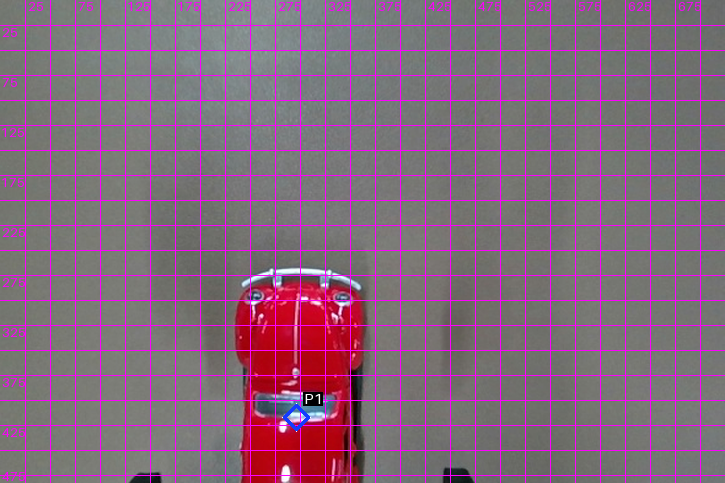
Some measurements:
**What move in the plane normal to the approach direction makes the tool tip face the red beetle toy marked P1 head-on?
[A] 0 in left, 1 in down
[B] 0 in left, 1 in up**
[B] 0 in left, 1 in up

